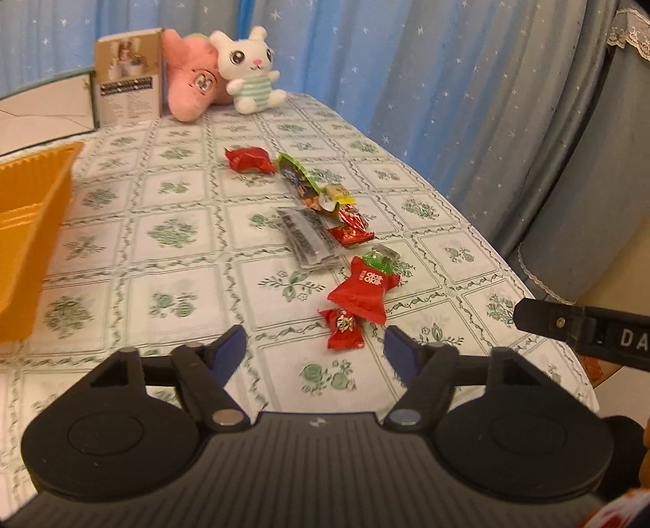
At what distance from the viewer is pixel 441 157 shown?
1.00 m

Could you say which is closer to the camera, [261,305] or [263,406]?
[263,406]

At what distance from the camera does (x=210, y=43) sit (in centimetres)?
45.5

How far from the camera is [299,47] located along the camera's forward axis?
642 mm

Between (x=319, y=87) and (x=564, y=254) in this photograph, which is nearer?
(x=319, y=87)

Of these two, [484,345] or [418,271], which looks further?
[418,271]

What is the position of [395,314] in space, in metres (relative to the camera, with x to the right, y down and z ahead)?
(0.067, 0.049, 0.250)

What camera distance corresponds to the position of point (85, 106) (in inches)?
15.29

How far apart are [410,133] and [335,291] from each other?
80.2 centimetres

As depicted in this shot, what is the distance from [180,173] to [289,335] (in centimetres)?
26.4

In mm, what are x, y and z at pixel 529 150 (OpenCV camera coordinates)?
(764, -381, 845)

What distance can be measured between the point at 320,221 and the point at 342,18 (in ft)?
2.31

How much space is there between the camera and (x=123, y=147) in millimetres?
391

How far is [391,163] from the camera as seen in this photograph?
470 mm

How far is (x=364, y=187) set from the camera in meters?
0.40

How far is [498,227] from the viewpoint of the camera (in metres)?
1.10

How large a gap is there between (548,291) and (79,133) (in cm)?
150.2

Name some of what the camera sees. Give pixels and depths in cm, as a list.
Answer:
- small red candy [342, 329]: 21.4 cm
